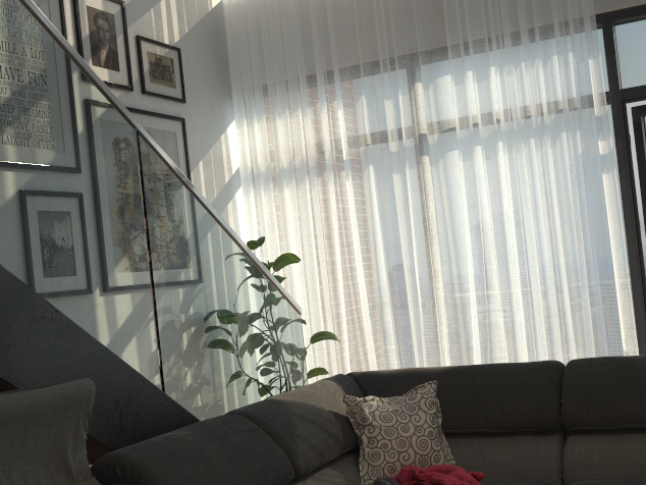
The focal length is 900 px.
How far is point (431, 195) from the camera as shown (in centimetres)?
538

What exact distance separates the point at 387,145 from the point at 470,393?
2310mm

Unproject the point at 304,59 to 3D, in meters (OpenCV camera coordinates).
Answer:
(-0.12, -1.14, 5.66)

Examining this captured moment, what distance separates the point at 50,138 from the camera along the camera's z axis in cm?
273

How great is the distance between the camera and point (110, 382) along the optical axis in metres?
2.78

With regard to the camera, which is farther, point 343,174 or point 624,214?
point 343,174

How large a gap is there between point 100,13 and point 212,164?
1.21 metres

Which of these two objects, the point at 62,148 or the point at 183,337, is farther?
the point at 183,337

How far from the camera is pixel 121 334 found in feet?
9.59

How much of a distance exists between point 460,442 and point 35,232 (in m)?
1.80

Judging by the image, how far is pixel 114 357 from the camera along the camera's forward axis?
2.81m

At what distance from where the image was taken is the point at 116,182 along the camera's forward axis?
9.80 ft

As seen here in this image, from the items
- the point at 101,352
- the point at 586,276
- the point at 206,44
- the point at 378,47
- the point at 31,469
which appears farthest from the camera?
the point at 206,44

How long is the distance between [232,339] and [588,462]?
4.59 ft

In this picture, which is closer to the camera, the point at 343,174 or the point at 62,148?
the point at 62,148

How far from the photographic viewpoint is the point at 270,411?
125 inches

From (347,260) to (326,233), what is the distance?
23 cm

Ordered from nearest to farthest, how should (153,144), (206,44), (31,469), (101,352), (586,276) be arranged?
(31,469), (101,352), (153,144), (586,276), (206,44)

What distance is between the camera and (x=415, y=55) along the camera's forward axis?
5439 millimetres

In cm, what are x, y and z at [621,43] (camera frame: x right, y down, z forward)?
(169, -113, 508)

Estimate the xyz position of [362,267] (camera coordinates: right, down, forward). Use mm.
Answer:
(238, 151, 5462)

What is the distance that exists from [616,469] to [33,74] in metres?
2.34

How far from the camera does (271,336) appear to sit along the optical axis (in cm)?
378
